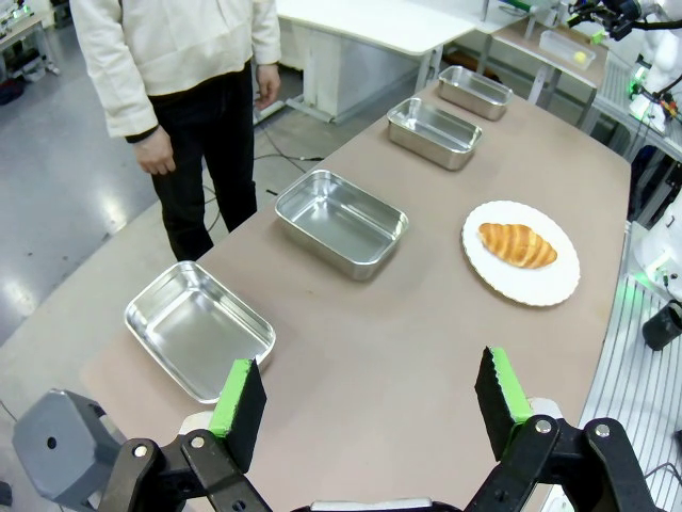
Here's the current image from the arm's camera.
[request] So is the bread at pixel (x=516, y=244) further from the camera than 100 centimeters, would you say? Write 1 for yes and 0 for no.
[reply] 0
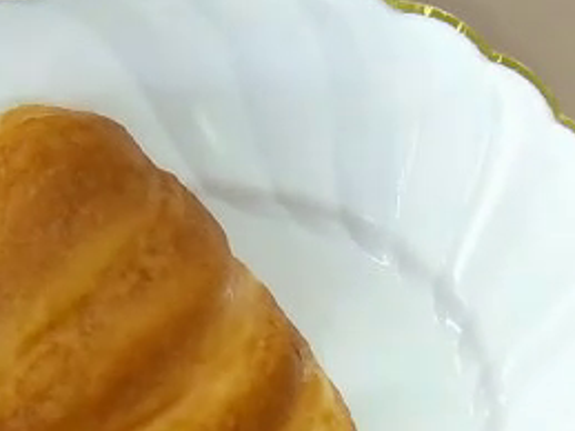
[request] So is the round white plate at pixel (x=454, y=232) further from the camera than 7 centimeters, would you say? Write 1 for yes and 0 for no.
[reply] 1
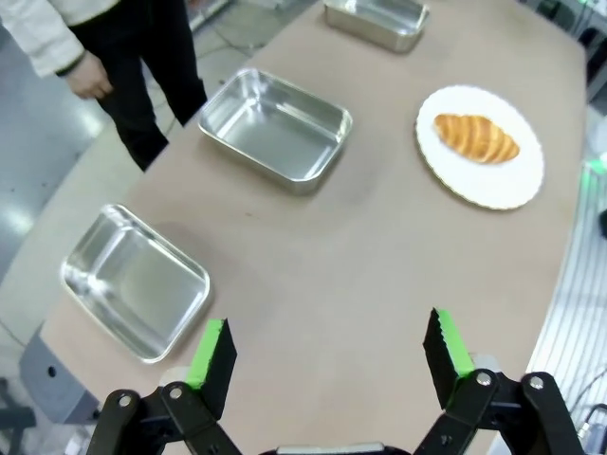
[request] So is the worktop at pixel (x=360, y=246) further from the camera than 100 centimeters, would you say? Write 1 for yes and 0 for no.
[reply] 0
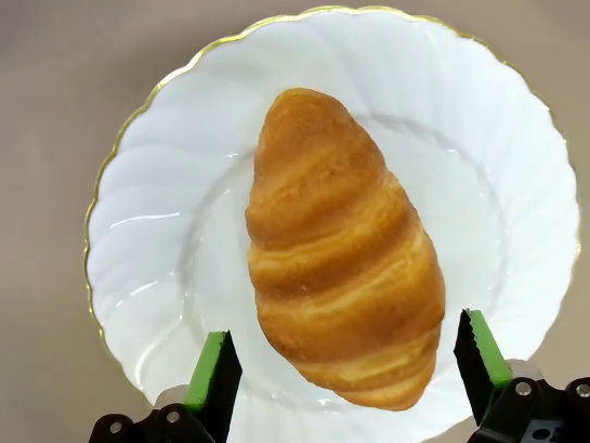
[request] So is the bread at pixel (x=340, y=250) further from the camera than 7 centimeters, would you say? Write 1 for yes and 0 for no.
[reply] 1
